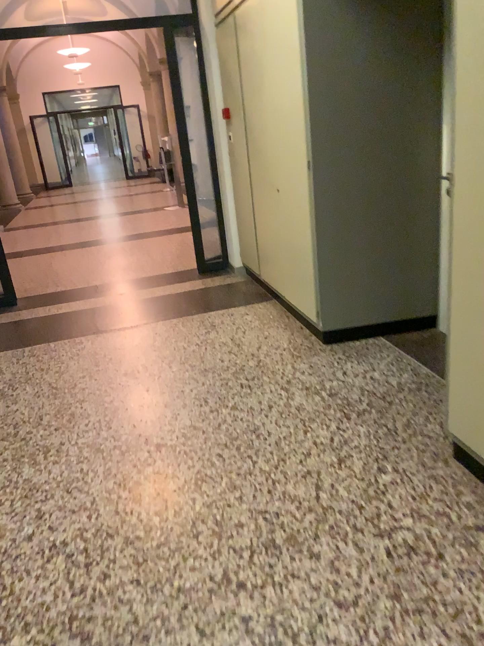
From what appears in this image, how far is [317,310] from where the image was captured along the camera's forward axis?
340 centimetres

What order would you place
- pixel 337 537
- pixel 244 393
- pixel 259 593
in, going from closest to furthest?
pixel 259 593 < pixel 337 537 < pixel 244 393

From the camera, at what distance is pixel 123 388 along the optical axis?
3.25 meters

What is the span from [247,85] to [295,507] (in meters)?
3.12

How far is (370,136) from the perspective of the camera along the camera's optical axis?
3.08 metres

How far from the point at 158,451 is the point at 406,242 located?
1.95 meters

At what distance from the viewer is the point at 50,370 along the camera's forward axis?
3611 millimetres

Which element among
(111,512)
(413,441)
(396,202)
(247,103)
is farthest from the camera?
(247,103)

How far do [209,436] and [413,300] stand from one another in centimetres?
167

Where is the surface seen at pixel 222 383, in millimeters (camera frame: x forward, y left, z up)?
(3164, 113, -400)

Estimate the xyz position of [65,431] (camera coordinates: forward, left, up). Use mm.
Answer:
(2854, 937, -617)

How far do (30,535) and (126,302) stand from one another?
2823mm

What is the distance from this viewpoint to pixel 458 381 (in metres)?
2.01

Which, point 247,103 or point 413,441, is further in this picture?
point 247,103

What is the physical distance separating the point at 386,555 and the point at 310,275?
190 centimetres

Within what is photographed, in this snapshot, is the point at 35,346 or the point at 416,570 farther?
the point at 35,346

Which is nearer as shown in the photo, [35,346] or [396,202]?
[396,202]

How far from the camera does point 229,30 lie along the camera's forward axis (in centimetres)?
430

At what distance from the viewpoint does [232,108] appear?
4.52 metres

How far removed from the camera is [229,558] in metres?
1.89

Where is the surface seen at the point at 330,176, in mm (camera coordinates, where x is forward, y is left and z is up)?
(3127, -523, 814)

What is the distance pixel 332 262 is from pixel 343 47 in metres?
1.19

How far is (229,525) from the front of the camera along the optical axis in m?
2.04
